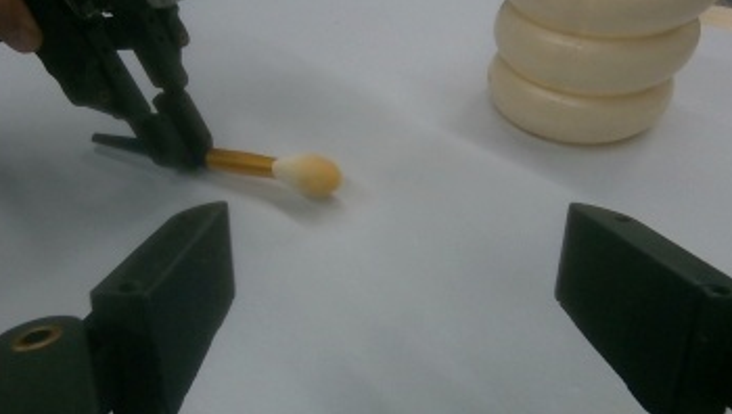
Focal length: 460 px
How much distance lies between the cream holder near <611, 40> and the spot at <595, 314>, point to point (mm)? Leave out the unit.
177
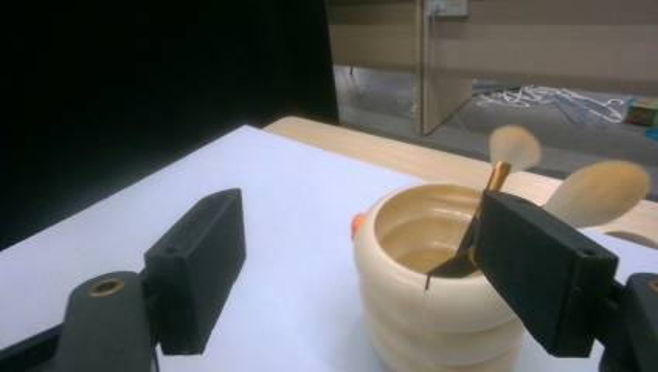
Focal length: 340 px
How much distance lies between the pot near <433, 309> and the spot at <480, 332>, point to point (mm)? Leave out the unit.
34
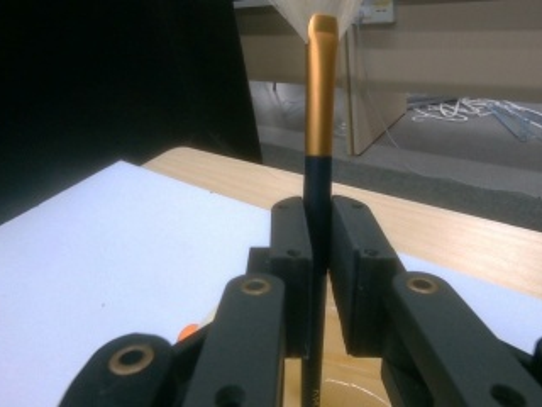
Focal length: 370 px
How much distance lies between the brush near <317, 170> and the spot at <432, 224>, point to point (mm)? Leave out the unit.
291
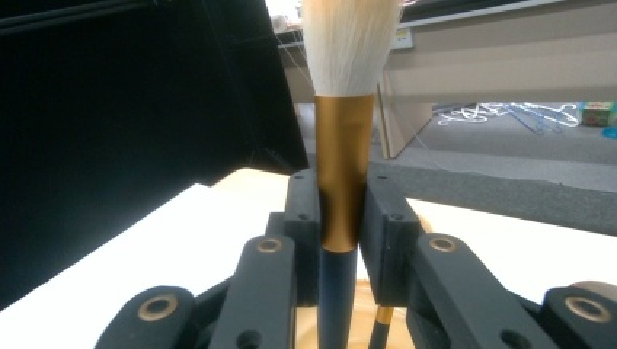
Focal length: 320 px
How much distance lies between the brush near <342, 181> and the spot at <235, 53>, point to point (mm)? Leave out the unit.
1309
